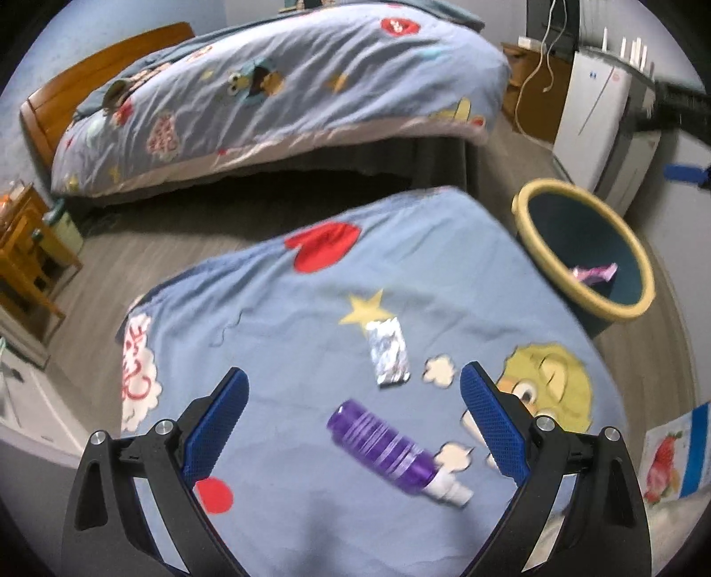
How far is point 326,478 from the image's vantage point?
18.3 cm

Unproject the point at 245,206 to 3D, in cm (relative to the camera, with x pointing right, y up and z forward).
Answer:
(-34.0, 27.1, 77.1)

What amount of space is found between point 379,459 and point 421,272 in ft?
0.636

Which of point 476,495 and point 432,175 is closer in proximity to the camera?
point 476,495

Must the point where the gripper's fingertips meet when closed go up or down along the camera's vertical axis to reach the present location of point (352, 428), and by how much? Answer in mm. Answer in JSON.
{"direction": "down", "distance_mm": 64}

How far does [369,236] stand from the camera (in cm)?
32.3

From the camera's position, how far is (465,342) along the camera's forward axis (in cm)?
24.2

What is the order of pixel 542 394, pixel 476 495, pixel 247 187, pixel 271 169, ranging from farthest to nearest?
pixel 247 187 > pixel 271 169 > pixel 542 394 > pixel 476 495

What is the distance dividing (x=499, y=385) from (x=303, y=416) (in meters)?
0.178

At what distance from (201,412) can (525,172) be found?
1142 mm

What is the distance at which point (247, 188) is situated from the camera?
82.6 centimetres

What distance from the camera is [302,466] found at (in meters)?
0.190

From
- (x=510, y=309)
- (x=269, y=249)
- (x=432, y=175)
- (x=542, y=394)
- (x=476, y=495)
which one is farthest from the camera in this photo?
(x=432, y=175)

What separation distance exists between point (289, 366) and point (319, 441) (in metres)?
0.076

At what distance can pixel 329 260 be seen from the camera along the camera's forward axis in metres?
0.307

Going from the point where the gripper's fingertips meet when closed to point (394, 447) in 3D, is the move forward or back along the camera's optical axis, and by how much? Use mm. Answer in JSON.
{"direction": "forward", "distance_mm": 42}

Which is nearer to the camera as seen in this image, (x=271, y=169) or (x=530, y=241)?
(x=530, y=241)

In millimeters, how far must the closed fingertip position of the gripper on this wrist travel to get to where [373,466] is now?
105

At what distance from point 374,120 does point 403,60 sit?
127 millimetres

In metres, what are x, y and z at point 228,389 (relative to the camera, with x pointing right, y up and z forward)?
(-0.047, -0.035, 0.089)

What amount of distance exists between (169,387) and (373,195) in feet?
2.258

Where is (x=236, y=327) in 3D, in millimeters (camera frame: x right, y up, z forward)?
(-125, -36, 267)

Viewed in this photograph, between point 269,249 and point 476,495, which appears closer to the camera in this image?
point 476,495

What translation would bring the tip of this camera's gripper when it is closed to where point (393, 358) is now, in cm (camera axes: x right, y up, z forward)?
(3.5, -2.4, 11.1)

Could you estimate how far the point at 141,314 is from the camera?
10.98 inches

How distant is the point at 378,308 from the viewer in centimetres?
27.2

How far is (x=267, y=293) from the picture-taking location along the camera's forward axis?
286mm
